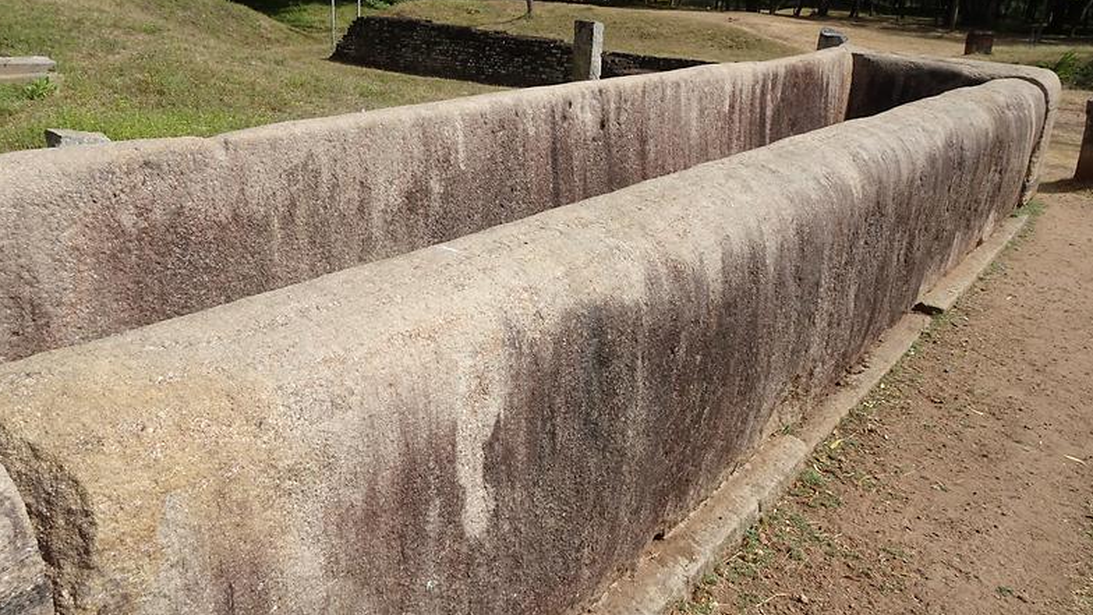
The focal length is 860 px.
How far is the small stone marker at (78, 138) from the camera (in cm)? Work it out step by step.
Edge pixels: (44, 138), (110, 139)
Real size across the line of sight ≈ 40.9 cm
Apparent size = sqrt((110 - 44)^2 + (139 - 138)^2) = 66 px
Distance = focal length * real size / apparent size = 860 * 40.9 / 66 = 532.9 cm
